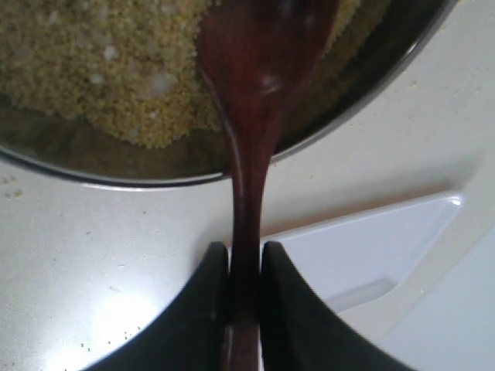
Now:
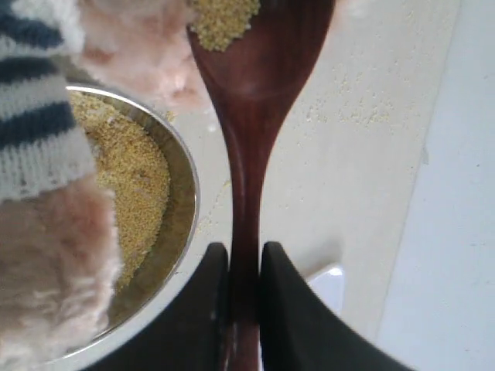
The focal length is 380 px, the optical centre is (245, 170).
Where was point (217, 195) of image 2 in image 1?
hidden
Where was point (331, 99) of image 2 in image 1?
out of view
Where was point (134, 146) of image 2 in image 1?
out of view
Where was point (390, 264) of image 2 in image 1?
out of view
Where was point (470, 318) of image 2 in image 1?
out of view
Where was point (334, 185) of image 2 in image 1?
out of view
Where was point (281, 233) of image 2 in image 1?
[429, 125]
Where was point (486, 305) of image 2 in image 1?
out of view
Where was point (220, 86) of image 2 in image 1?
moved
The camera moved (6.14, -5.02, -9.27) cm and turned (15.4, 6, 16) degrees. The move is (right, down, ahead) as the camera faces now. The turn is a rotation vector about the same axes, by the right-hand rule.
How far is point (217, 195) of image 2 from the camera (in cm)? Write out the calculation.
Match in image 1: hidden, so can't triangulate
Depth by eye ≈ 30.8 cm
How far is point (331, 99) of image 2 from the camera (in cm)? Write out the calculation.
Match in image 1: out of view, so can't triangulate
Depth by eye ≈ 34.8 cm
